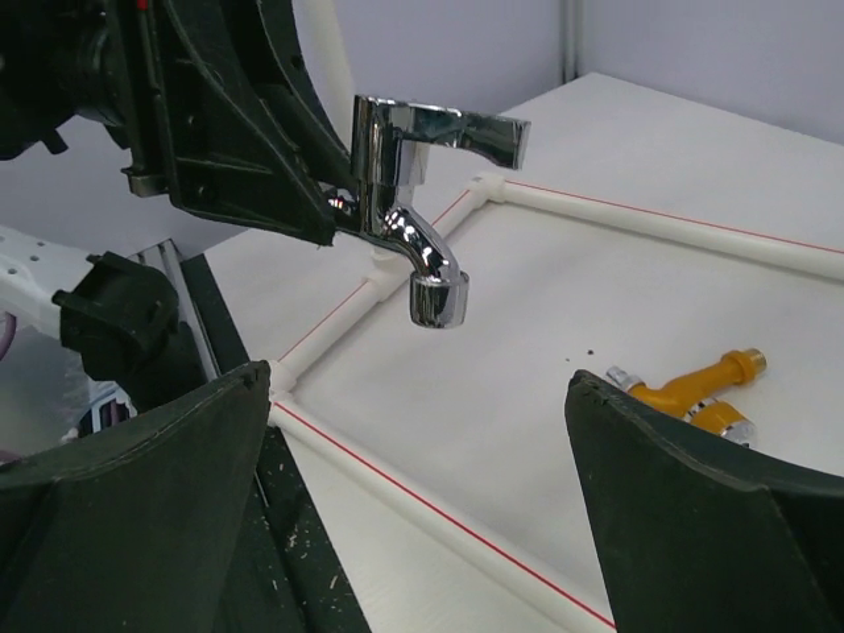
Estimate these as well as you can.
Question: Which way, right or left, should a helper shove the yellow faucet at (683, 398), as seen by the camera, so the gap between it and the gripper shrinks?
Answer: Left

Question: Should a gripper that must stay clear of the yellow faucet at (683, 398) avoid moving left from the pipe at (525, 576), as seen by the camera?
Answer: No

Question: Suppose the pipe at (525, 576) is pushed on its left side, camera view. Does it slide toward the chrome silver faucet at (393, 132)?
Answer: No

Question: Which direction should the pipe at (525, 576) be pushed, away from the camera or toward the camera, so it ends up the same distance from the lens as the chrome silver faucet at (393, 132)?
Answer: Toward the camera

